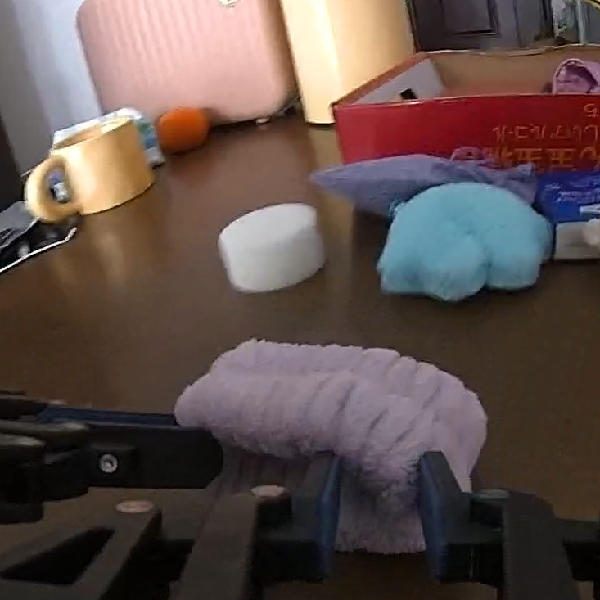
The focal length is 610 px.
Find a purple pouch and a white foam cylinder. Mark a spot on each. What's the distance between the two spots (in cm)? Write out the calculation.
Purple pouch: pixel (417, 182), depth ≈ 35.0 cm
White foam cylinder: pixel (273, 248), depth ≈ 34.1 cm
Gap across the image ≈ 9.1 cm
Depth gap = 35.0 − 34.1 = 0.9 cm
Straight-line distance = √(gap across the image² + depth gap²) = √(9.1² + 0.9²) = 9.1 cm
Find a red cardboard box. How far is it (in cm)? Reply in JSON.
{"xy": [564, 125], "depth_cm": 36.9}
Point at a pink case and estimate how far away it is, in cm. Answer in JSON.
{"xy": [187, 35], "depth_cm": 68.5}
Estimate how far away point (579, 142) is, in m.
0.372
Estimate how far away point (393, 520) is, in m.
0.155
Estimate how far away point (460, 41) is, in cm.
451.6
